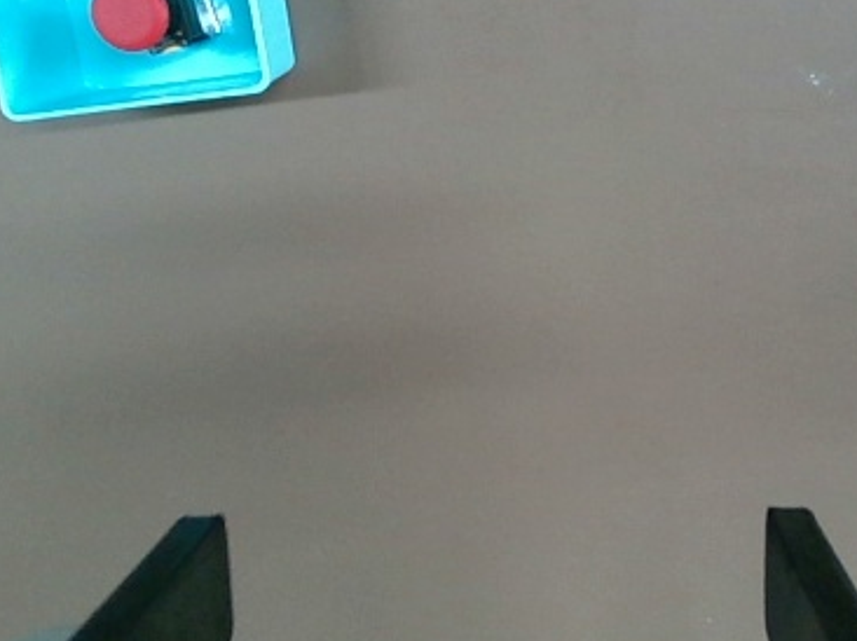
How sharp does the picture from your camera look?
Slightly soft and grainy
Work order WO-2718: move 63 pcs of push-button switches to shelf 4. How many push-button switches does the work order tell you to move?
63 pcs
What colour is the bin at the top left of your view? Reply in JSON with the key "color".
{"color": "blue"}
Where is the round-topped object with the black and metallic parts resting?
It is in the bin at the top left.
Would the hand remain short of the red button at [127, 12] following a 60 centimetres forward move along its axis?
no
